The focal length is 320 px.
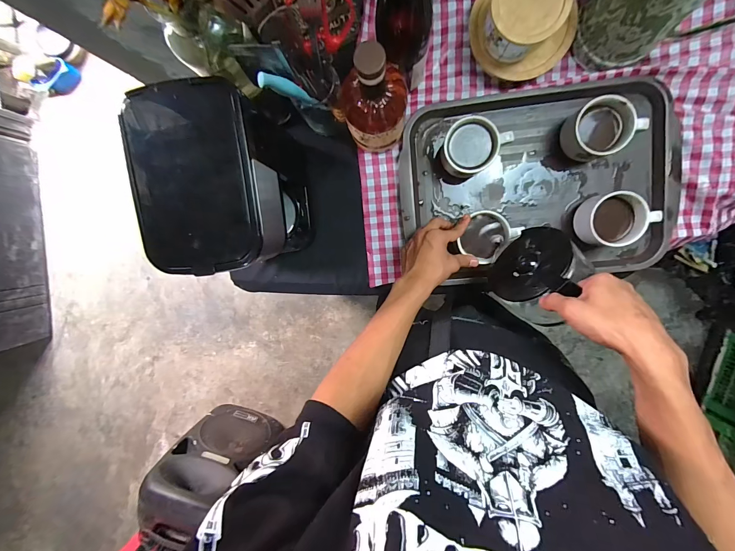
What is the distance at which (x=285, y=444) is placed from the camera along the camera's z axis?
0.270 metres

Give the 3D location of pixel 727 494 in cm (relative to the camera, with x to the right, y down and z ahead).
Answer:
(29.8, 18.1, 26.5)

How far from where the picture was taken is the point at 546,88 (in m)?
0.499

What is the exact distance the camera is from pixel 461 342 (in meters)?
0.387

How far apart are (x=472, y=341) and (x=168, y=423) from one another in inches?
57.20

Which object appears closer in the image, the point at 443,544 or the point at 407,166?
the point at 443,544

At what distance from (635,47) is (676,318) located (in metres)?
1.139

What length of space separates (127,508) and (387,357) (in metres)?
1.694

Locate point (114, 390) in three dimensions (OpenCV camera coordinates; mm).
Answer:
(-1056, 483, 1338)

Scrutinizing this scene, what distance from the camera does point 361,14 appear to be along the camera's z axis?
49.3 cm

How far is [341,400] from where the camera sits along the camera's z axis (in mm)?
334

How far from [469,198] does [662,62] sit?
1.109 feet

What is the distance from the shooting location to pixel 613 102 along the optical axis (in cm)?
45.5

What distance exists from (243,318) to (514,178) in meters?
1.129

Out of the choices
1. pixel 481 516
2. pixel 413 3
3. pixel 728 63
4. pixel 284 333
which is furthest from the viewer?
pixel 284 333

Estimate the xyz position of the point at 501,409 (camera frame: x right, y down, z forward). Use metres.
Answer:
(0.120, 0.120, 0.286)

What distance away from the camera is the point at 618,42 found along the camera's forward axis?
43.9cm

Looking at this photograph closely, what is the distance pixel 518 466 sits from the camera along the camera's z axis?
0.249 meters

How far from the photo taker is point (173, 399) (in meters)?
1.342

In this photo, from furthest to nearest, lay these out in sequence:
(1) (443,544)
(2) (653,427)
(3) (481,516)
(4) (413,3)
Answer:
(4) (413,3), (2) (653,427), (3) (481,516), (1) (443,544)

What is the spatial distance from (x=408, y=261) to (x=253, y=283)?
303 mm

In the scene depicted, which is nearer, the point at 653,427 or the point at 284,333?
the point at 653,427

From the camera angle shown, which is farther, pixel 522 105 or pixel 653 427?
pixel 522 105
